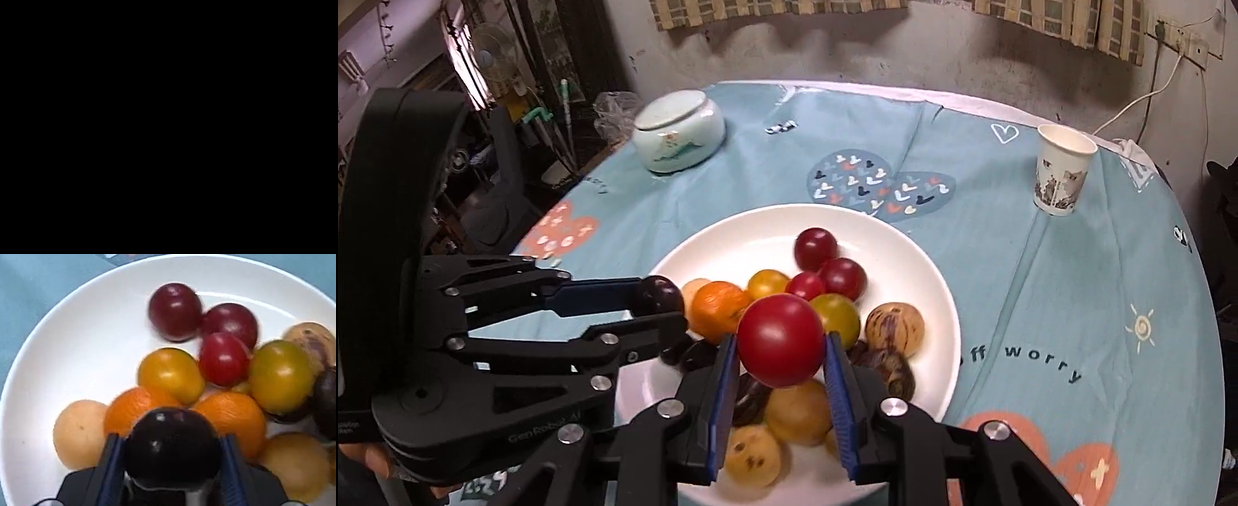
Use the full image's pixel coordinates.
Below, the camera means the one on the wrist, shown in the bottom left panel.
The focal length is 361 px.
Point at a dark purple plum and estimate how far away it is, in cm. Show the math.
Position in the image: (172, 447)
Edge pixels: (170, 490), (176, 407)
Size in the image = √((176 − 170)² + (490 − 407)²) = 83 px
True size ≈ 2.8 cm
Distance from the camera = focal length × true size ÷ size in the image = 361 × 2.8 ÷ 83 = 12.2 cm
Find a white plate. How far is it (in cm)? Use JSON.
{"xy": [52, 353], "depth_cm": 23.2}
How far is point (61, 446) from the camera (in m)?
0.193
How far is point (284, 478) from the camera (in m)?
0.177
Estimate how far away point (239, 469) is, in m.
0.097
